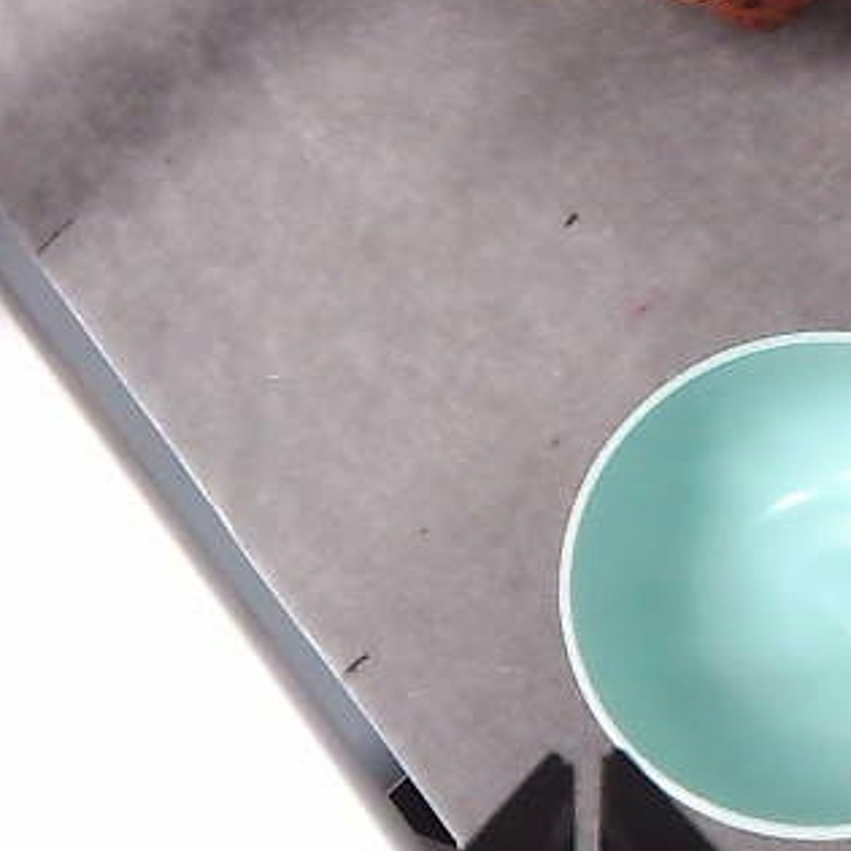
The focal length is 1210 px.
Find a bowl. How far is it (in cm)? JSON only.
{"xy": [825, 582], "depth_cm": 32.8}
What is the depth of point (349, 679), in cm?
36.8
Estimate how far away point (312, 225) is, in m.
0.425
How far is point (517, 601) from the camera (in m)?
0.360
